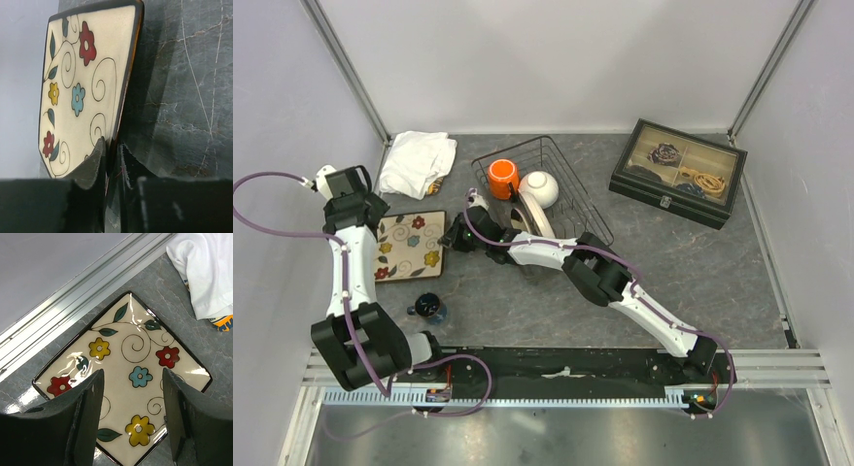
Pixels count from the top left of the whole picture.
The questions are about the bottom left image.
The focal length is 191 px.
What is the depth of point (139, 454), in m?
0.311
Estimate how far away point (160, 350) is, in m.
0.320
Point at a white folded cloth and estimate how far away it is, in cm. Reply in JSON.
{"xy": [229, 272], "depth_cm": 31.7}
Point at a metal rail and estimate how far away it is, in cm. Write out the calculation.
Position in the image: (60, 301)
Edge pixels: (56, 291), (78, 319)
Span in pixels = sqrt((78 - 56)^2 + (319 - 291)^2) = 36 px
Physical span: about 5.8 cm
Distance from the camera = focal length * physical span / span in pixels = 191 * 5.8 / 36 = 30.8 cm
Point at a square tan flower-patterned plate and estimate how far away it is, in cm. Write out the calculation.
Position in the image: (123, 374)
Edge pixels: (77, 334), (163, 420)
Span in pixels = sqrt((163 - 77)^2 + (420 - 334)^2) = 122 px
Physical span: about 20.1 cm
Distance from the camera = focal length * physical span / span in pixels = 191 * 20.1 / 122 = 31.5 cm
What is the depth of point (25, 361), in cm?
29.2
